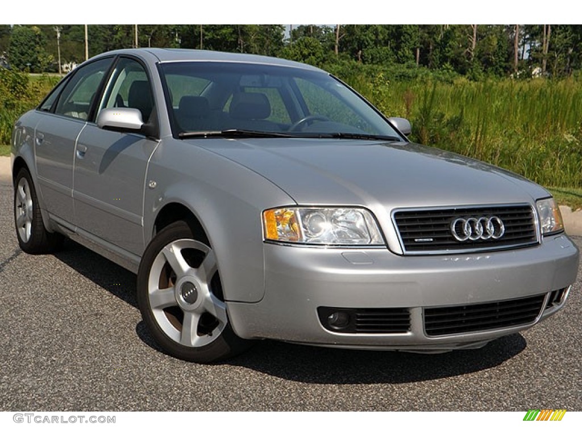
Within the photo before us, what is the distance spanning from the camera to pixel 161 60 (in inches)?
195

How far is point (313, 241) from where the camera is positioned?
3.37m

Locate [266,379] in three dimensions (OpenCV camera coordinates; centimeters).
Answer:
(-12, 75, 374)

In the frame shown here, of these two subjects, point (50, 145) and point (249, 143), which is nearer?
point (249, 143)

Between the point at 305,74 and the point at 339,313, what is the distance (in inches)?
96.2

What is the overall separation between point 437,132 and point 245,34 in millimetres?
69677

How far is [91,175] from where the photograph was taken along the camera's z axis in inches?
194

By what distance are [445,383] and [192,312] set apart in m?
1.25

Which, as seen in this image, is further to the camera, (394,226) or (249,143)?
(249,143)

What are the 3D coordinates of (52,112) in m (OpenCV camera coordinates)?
(-1.79, -0.79, 6.04)

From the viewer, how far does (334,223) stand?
134 inches

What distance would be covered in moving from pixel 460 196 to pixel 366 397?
99 cm

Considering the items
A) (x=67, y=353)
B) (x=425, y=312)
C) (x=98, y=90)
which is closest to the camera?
(x=425, y=312)

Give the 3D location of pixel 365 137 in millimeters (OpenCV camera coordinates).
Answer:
(445, -483, 4816)

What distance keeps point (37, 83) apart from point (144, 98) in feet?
48.3

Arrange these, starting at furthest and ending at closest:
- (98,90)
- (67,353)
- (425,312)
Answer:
(98,90) → (67,353) → (425,312)

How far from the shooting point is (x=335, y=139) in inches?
181

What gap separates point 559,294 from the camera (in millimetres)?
3908

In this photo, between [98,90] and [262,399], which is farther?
[98,90]

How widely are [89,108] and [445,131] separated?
26.0ft

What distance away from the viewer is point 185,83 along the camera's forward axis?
15.7 ft

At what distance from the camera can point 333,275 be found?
327 centimetres

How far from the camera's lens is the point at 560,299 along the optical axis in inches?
155
